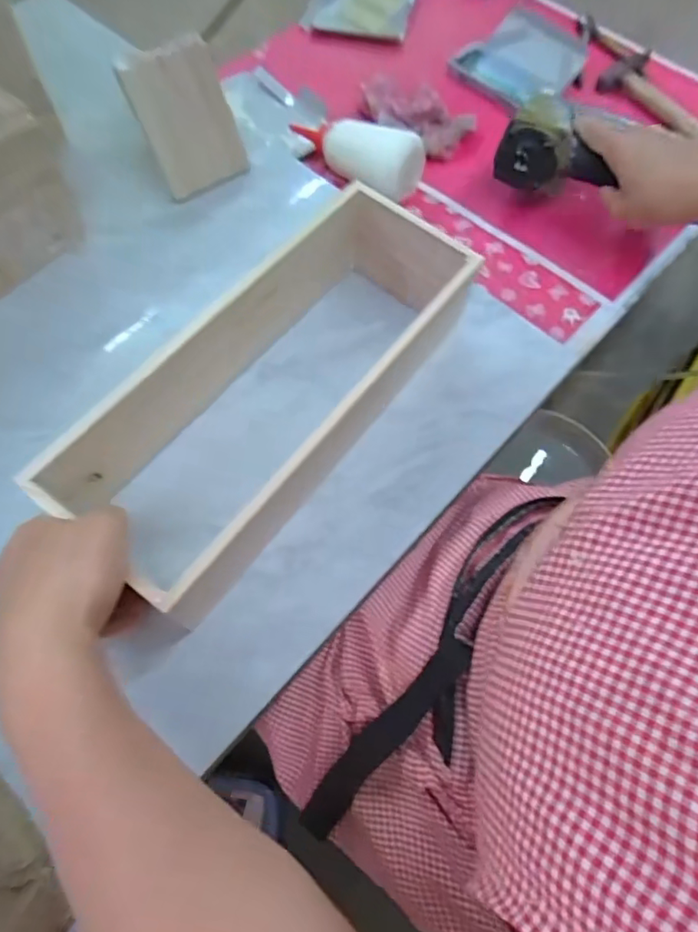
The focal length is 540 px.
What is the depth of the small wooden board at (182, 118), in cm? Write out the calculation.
Edges: (156, 47), (212, 187)
Real size ≈ 14.5 cm
Apparent size = √((212 - 156)² + (187 - 47)²) = 151 px
Depth = focal length × real size / apparent size = 540 × 14.5 / 151 = 51.9 cm
